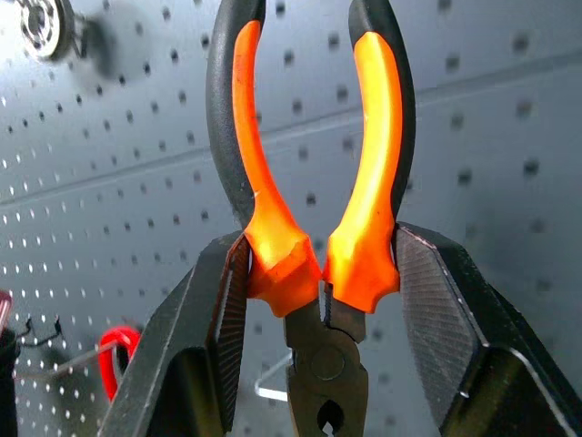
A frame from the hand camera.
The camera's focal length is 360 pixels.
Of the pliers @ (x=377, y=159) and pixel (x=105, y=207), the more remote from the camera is pixel (x=105, y=207).
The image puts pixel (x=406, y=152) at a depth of 3.6 inches.
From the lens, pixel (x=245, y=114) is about 3.4 inches away.
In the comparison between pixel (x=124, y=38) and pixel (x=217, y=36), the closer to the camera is pixel (x=217, y=36).
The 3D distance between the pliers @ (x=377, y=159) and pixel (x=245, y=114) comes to 1.3 inches.
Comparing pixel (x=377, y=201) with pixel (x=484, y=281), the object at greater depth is pixel (x=377, y=201).
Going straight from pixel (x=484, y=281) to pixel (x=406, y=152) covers 1.5 inches.
